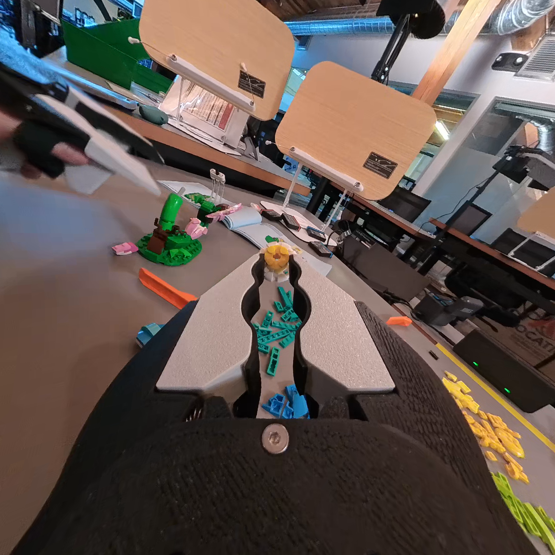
(1) how far is the point at 96,51 from the model located at 168,240 in real life
(Unit: m) No need to be exact.
Solution: 1.0
(2) What's the distance to the model located at 168,240 from the camera position? (Unit: m) No need to be exact.
Solution: 0.3
(3) Tell me the distance from the camera to the point at 96,51. (Unit: m) No need to be exact.
Solution: 0.8
